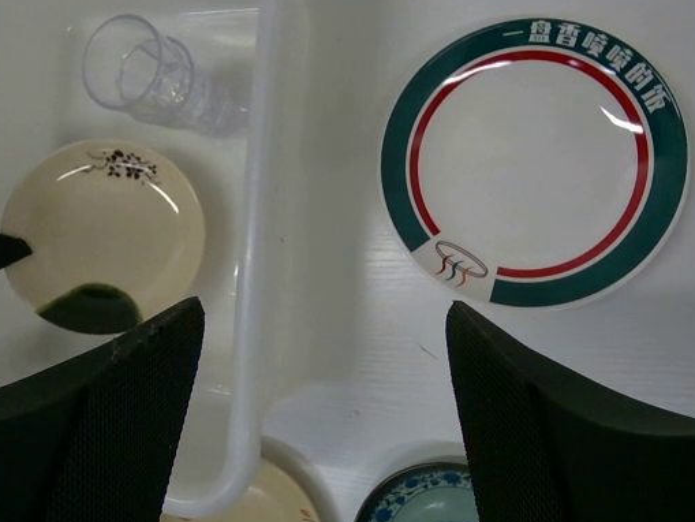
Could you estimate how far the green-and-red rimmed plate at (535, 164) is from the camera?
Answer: The camera is 37.0 cm from the green-and-red rimmed plate at (535, 164).
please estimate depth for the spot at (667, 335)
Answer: It's about 35.1 cm away.
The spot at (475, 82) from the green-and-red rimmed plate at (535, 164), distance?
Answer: Somewhere around 7.2 cm.
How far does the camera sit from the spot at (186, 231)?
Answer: That's 42.0 cm.
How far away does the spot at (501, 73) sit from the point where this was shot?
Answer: It's about 37.3 cm away.
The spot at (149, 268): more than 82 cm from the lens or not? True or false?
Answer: false
